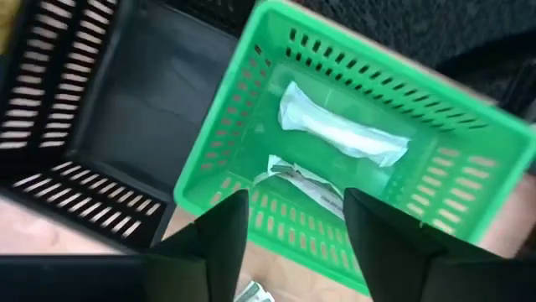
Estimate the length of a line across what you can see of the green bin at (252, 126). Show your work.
Real size ≈ 15.0 cm
Edges: (216, 95), (488, 223)
Size in the image = √((488 - 216)² + (223 - 95)²) = 301 px
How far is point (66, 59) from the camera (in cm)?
16.2
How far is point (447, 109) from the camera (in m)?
0.142
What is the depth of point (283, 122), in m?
0.177
